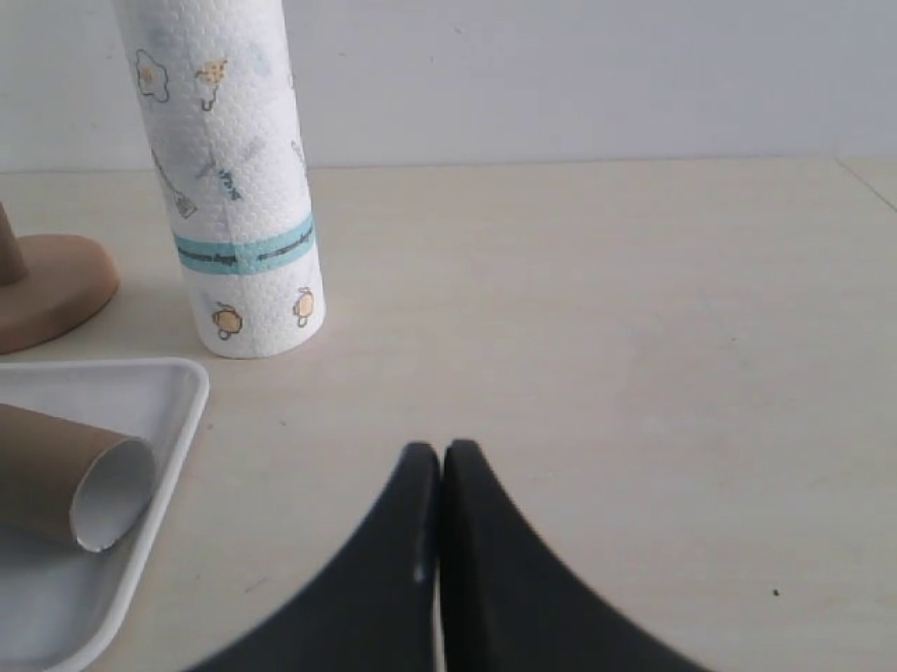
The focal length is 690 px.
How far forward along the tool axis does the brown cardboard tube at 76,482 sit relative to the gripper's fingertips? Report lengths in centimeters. 15.9 cm
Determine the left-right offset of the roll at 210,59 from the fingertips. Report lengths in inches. 4.3 in left
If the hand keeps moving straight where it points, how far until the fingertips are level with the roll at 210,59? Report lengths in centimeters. 25.4 cm
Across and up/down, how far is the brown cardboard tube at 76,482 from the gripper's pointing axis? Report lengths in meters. 0.159 m left, then 0.106 m down
